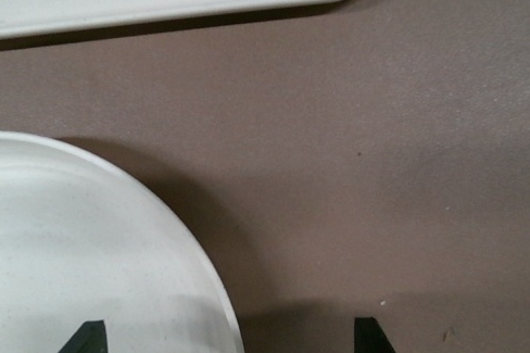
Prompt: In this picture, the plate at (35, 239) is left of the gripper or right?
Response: Left.

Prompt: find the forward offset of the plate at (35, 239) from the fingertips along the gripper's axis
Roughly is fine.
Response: ~1 in.

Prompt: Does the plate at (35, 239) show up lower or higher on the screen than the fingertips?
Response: Higher.

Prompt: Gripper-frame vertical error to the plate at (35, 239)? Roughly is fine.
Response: Up by 1 in.

